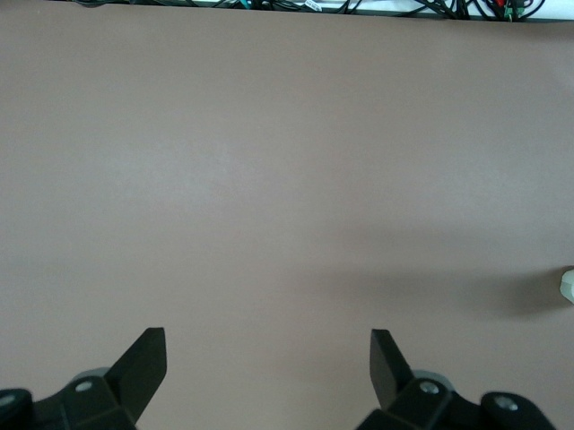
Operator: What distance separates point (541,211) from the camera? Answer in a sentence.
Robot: From the viewpoint of this photo, point (541,211) is 619 millimetres away.
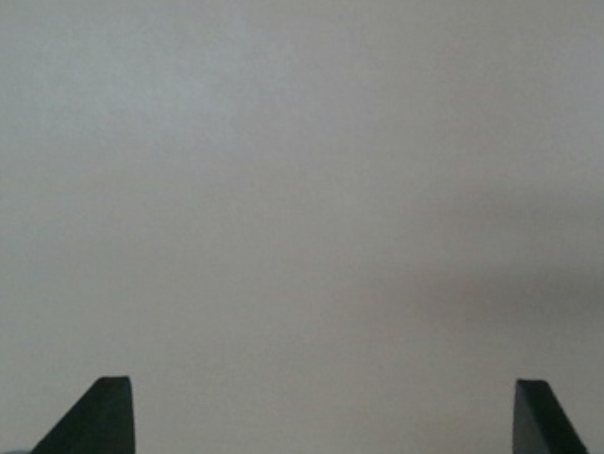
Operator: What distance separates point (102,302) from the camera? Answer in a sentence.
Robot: From the viewpoint of this photo, point (102,302) is 679 millimetres away.
